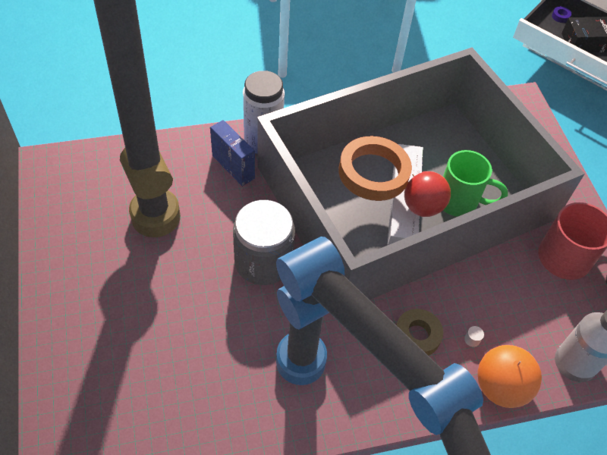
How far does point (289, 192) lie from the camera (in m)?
1.073

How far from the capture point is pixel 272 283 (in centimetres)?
105.4

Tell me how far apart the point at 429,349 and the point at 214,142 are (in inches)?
18.68

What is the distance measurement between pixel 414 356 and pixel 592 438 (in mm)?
1168

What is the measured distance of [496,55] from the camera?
2.429 meters

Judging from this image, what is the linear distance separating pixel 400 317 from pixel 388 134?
365 millimetres

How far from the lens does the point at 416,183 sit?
105.4cm

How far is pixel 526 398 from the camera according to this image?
0.925 meters

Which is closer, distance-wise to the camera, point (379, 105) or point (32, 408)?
point (32, 408)

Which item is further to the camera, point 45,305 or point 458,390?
point 45,305

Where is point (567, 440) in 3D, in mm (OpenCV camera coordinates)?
(626, 507, 1683)

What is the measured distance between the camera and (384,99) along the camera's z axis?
3.876 feet

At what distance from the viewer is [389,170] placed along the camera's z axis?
3.917ft

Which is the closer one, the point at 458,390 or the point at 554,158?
the point at 458,390

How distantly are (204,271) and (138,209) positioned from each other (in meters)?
0.140

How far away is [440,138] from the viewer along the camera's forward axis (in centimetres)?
124.1

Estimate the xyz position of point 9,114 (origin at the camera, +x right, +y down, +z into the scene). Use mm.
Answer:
(-896, -346, 2162)
